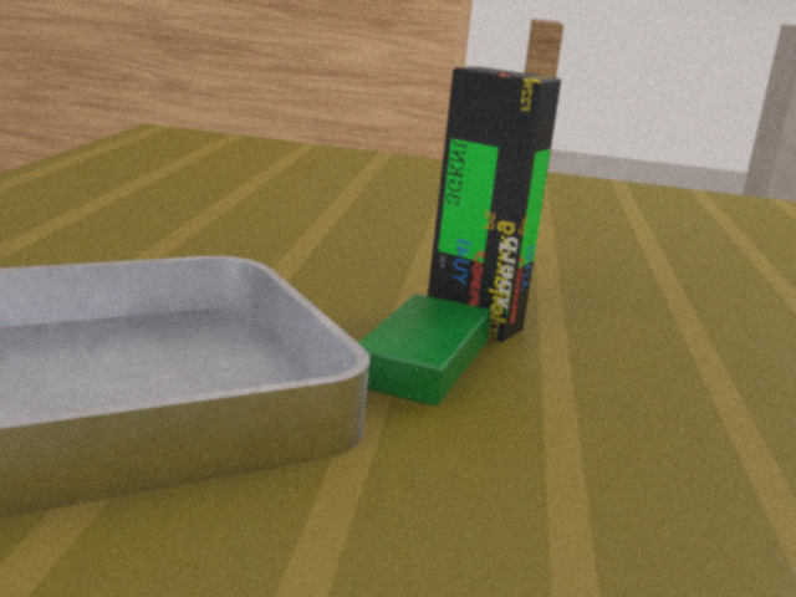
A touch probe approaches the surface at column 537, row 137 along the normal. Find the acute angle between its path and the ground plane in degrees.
1 degree
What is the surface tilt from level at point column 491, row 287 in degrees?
90 degrees
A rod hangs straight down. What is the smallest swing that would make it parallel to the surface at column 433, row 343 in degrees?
90 degrees
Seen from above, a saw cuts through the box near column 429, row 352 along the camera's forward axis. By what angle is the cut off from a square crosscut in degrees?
70 degrees
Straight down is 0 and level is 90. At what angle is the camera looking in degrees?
71 degrees
